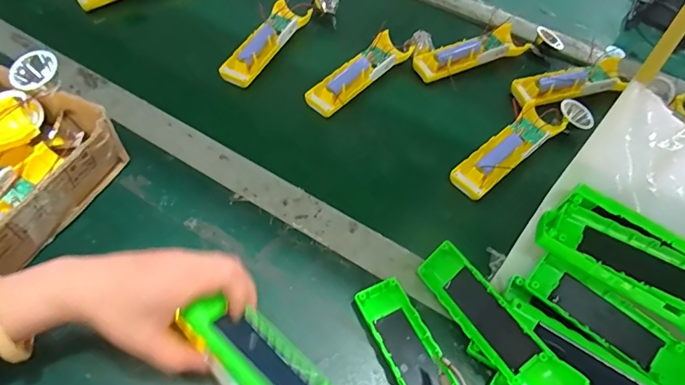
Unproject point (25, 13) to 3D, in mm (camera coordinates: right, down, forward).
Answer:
(-521, -294, 715)

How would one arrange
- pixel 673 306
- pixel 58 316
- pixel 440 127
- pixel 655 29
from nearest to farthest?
pixel 58 316
pixel 673 306
pixel 440 127
pixel 655 29

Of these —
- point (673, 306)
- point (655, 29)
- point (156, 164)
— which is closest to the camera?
point (673, 306)

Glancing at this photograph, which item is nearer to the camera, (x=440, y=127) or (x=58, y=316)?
(x=58, y=316)

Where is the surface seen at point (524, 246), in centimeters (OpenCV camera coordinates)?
(16.7, 4.9, 40.0)

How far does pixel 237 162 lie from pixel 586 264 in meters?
0.350

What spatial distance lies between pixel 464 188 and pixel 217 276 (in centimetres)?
28.5

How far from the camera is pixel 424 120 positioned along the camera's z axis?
545mm

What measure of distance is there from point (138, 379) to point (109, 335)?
73mm

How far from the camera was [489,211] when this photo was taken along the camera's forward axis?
0.556m

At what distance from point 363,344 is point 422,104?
12.09 inches

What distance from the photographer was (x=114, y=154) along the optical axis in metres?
0.445

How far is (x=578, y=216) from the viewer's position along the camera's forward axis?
37.3 cm

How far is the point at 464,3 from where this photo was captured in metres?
0.673

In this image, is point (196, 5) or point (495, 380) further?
point (196, 5)

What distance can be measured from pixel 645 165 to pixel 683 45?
408 mm

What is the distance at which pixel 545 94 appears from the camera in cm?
55.7

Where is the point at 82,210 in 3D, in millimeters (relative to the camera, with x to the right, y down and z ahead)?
(-257, 18, 430)

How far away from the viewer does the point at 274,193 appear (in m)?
0.458

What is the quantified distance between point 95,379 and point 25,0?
2.139 ft

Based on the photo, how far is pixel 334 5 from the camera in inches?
24.75

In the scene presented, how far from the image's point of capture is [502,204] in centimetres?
55.3

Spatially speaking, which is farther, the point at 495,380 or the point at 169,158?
the point at 169,158
